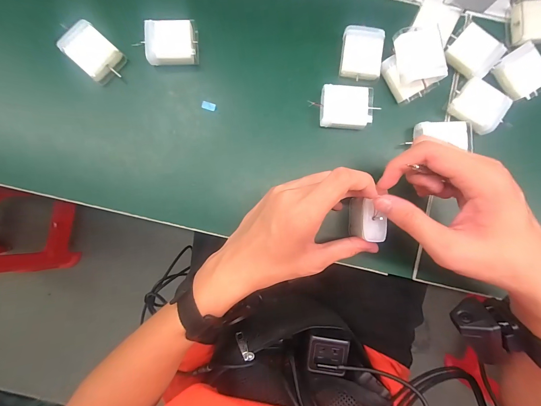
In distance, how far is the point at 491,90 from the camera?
266 millimetres

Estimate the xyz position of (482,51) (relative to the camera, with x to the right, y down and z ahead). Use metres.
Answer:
(0.221, -0.157, 0.270)

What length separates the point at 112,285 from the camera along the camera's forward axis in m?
1.104

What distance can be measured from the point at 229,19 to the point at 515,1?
313 mm

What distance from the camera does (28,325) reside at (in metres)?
0.961

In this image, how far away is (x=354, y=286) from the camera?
39.3 centimetres

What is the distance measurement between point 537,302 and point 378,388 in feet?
0.681

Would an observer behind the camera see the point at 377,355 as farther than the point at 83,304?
No

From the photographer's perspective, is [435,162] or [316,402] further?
[316,402]

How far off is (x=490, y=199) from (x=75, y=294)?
132.4cm

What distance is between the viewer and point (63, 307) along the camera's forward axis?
102.7cm

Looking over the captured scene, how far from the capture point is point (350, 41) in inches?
10.65

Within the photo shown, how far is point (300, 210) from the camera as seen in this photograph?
197mm

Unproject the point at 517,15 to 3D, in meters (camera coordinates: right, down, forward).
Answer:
(0.260, -0.198, 0.275)

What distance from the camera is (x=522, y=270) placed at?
184 mm

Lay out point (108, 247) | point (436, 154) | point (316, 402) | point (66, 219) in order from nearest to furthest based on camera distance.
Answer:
point (436, 154)
point (316, 402)
point (66, 219)
point (108, 247)

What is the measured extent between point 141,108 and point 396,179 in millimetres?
266

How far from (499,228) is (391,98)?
6.65 inches

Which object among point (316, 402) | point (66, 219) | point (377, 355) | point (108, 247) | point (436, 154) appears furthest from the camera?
point (108, 247)

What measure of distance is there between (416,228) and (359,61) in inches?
7.24

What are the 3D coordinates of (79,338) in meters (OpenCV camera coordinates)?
(-0.790, 0.562, 1.075)

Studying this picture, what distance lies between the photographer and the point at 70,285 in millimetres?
1014

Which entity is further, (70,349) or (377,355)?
(70,349)
